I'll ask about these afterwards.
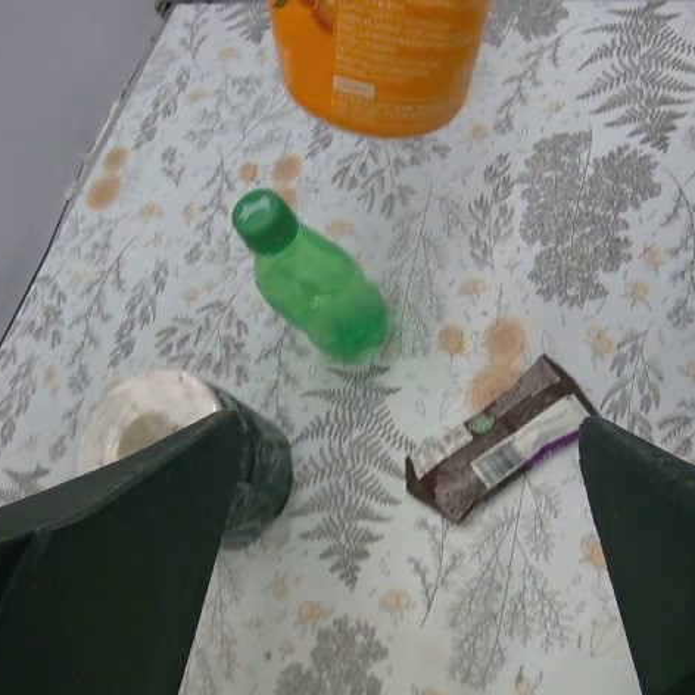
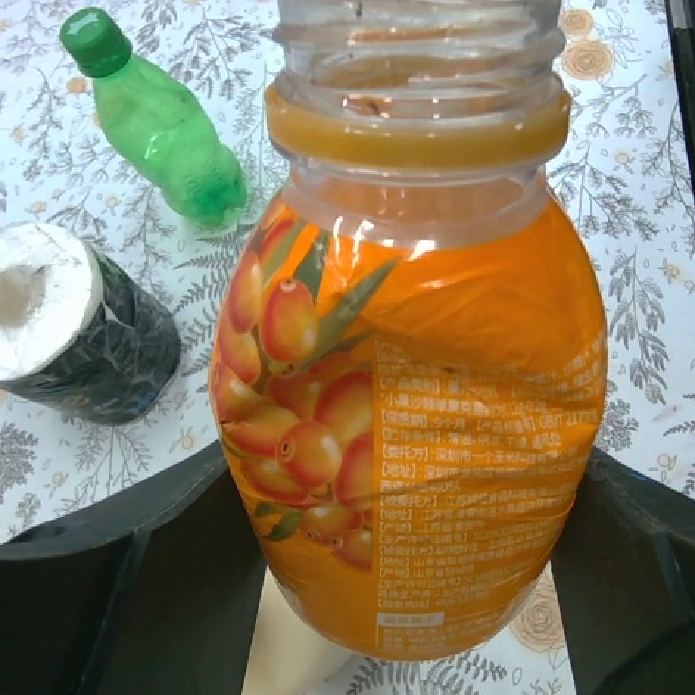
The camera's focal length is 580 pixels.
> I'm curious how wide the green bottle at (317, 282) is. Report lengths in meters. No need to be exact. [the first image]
0.06
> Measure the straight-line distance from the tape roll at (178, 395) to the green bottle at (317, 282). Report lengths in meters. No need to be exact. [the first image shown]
0.11
